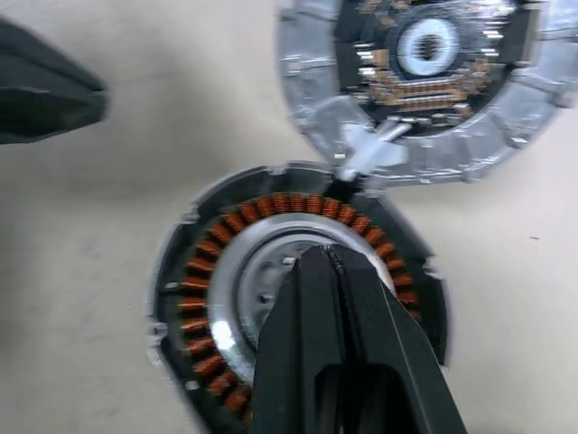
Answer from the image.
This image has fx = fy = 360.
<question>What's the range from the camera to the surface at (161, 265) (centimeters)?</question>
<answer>10.1</answer>
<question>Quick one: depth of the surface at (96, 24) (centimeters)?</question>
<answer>16.9</answer>
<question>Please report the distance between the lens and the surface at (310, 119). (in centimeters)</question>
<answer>12.0</answer>
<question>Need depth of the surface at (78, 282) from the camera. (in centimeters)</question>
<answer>12.2</answer>
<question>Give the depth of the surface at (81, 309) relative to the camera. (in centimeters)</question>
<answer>11.9</answer>
